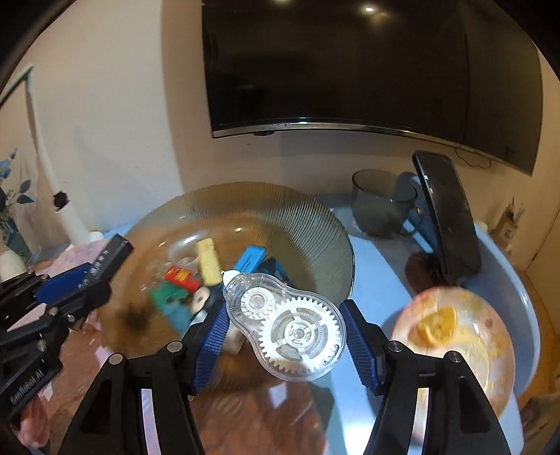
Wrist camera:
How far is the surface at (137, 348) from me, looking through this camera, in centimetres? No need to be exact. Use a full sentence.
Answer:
The surface at (137, 348) has a depth from the camera of 18 centimetres.
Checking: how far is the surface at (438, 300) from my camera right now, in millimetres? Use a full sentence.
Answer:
Along the camera's viewing axis, the surface at (438, 300) is 204 millimetres out.
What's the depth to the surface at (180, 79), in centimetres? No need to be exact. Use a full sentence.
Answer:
In camera coordinates, the surface at (180, 79) has a depth of 24 centimetres.
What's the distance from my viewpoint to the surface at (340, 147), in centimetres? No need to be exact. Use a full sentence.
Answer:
The surface at (340, 147) lies at roughly 36 centimetres from the camera.
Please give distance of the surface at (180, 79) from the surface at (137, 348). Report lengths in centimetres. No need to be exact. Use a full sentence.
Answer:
Between the surface at (180, 79) and the surface at (137, 348), the distance is 38 centimetres.
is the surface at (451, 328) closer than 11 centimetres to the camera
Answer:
no
